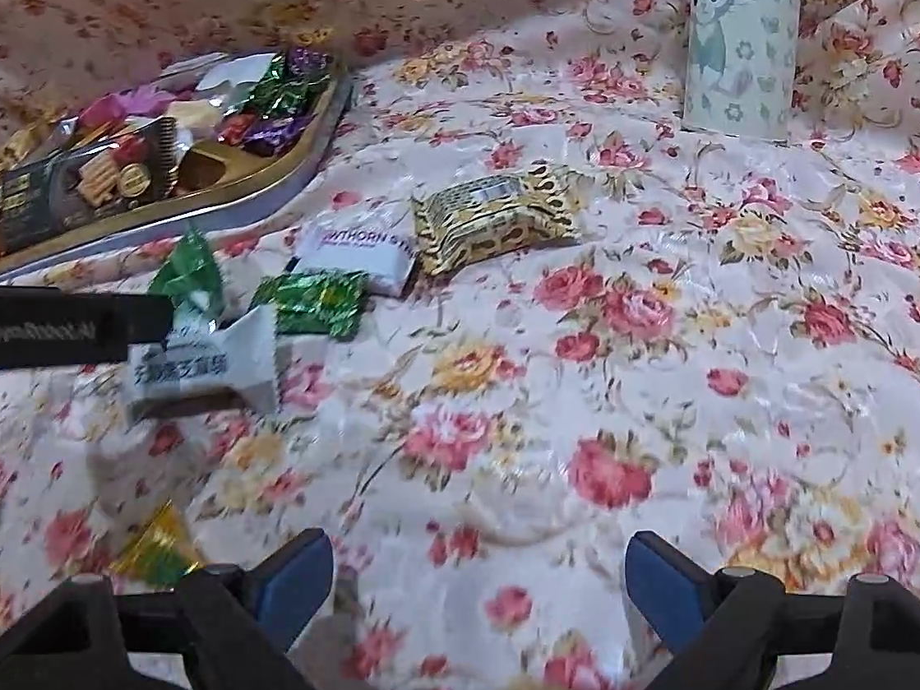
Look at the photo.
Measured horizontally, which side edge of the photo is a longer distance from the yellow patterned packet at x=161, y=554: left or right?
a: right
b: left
a
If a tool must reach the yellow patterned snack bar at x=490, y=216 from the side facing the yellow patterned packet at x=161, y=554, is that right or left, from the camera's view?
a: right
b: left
b
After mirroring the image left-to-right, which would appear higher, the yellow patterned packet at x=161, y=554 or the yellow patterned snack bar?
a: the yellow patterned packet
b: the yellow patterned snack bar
b
